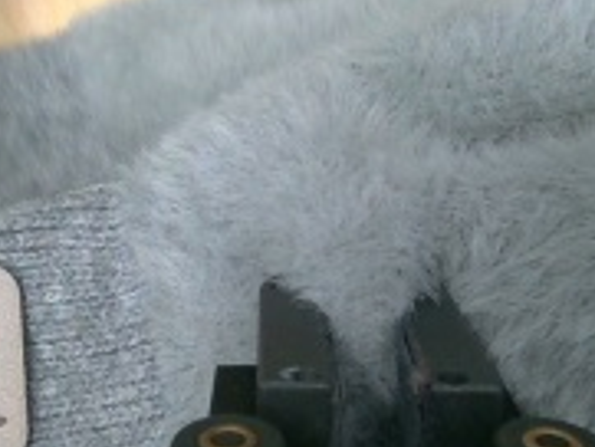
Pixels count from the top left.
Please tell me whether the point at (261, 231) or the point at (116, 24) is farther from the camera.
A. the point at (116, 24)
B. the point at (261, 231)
A. the point at (116, 24)
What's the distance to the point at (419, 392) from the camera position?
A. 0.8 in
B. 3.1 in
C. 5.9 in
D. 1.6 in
B. 3.1 in
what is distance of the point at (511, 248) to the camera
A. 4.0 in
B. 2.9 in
A. 4.0 in
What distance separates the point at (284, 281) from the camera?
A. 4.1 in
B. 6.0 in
A. 4.1 in
